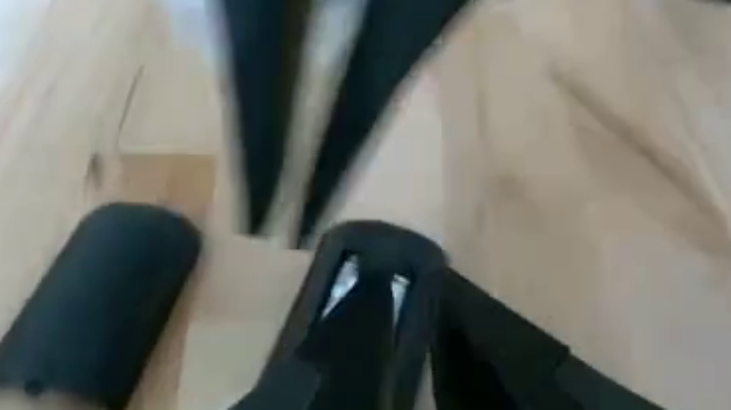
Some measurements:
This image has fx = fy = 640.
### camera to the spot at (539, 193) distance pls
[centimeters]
24.0 centimeters

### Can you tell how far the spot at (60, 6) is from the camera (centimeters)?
30.6 centimeters

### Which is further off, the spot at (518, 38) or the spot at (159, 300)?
The spot at (518, 38)

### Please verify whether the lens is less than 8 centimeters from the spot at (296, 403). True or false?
True

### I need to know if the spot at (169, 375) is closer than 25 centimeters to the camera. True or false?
True

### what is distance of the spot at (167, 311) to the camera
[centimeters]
19.4 centimeters

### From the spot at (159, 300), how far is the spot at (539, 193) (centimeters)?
13.9 centimeters

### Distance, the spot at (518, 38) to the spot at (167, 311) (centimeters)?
20.9 centimeters

